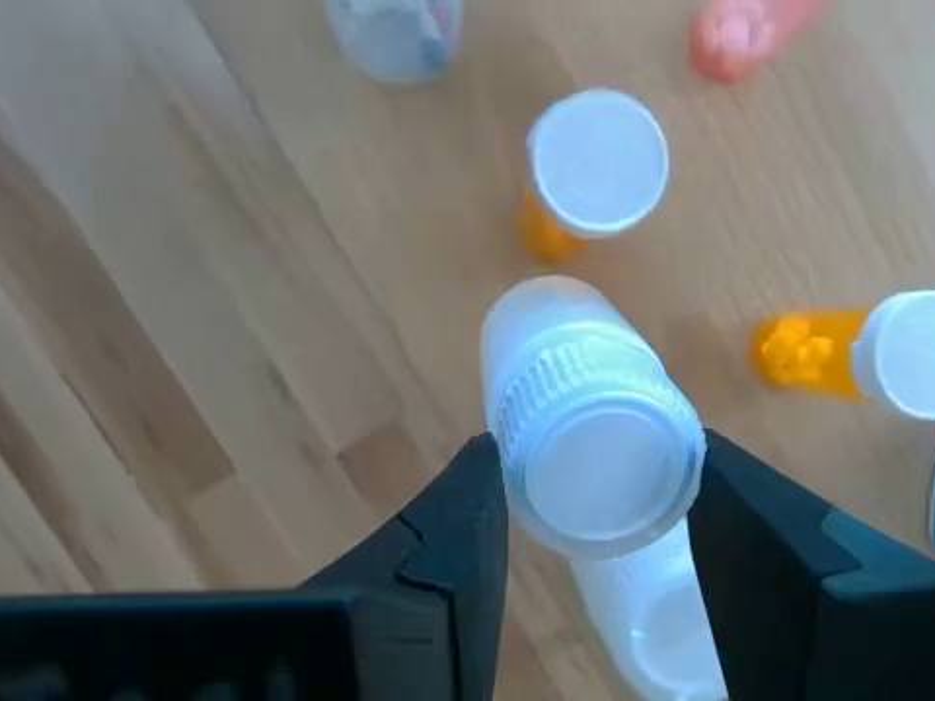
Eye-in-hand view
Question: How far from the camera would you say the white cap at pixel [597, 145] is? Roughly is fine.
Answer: Close to 0.12 metres.

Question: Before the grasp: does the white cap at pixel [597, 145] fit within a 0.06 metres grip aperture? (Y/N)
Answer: Y

